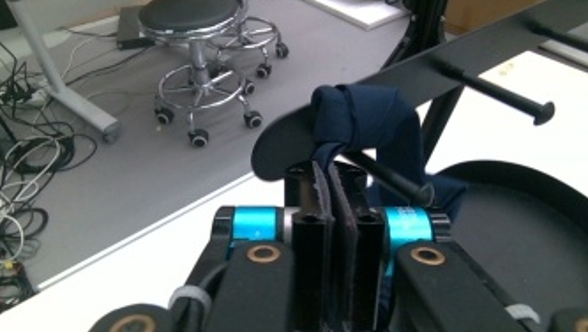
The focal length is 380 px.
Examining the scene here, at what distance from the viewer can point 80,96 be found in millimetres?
1521

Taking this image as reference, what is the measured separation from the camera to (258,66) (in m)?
1.691

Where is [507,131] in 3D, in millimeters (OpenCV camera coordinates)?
(226, -36, 411)

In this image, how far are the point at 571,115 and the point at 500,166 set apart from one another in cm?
16.8

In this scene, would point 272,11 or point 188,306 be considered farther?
point 272,11

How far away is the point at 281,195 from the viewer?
1.180ft

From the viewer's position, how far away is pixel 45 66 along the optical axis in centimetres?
145.0

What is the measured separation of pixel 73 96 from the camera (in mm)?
1519

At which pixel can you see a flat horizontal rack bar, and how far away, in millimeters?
(477, 48), 163 millimeters

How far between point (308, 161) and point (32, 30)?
1631mm

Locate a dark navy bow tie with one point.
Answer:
(369,119)

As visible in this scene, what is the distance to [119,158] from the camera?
4.438ft

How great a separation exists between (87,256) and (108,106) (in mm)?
747

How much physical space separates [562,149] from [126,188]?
47.13 inches

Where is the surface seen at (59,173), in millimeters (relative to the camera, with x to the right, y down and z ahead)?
(-813, 28, 1299)

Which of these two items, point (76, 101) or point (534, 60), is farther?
point (76, 101)

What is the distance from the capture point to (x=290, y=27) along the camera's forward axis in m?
2.096

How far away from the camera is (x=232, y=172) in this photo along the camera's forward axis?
1.307 metres

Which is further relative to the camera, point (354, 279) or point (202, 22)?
point (202, 22)
